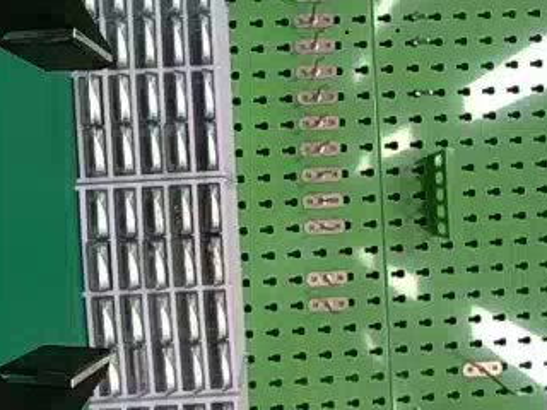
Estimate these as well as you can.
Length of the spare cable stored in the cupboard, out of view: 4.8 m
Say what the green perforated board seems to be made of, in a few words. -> Painted metal, by the look of it.
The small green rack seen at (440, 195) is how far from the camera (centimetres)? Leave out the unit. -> 65.3
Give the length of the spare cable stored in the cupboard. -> The spare cable is 4.8 m long.
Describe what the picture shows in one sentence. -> A green perforated board holds a column of small copper-coloured pieces and a small green rack, beside a pale gridded tray with dark compartments, with two black gripper fingers at the left edge.
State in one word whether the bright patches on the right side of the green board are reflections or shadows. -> Reflections
